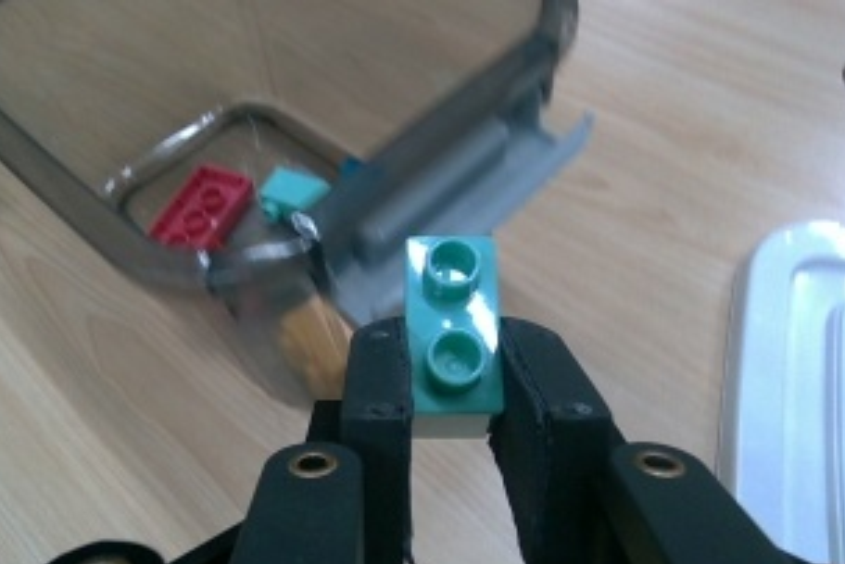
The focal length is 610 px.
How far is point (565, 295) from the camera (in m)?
0.28
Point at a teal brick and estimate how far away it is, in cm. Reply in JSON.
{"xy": [293, 190], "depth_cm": 29.8}
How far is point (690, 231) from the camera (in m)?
0.29
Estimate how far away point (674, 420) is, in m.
0.24
